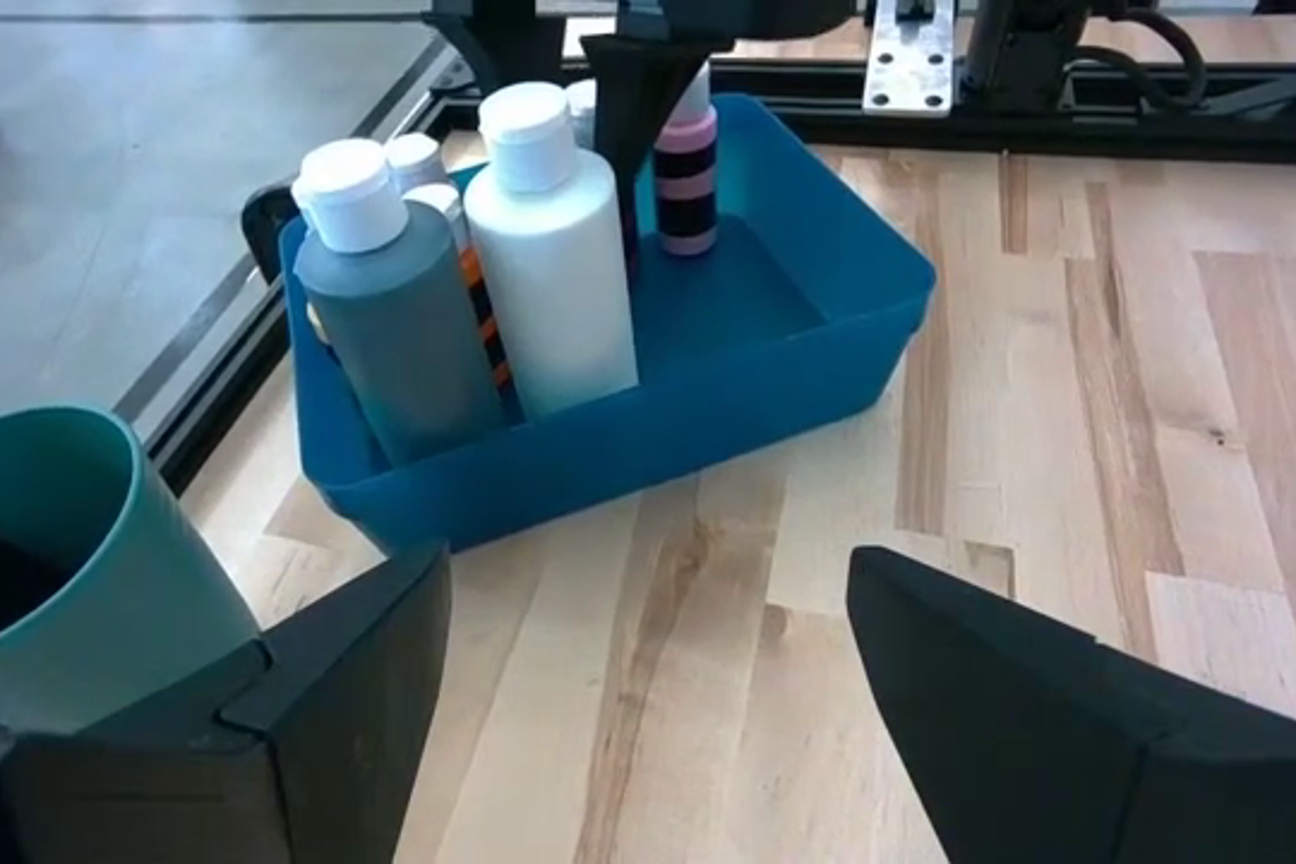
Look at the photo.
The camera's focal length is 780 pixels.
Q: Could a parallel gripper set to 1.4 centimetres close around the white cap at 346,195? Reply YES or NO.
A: NO
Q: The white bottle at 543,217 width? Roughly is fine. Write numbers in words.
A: Four centimetres
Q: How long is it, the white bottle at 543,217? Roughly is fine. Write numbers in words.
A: Eleven centimetres
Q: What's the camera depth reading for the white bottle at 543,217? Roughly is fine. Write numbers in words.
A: Twenty-four centimetres
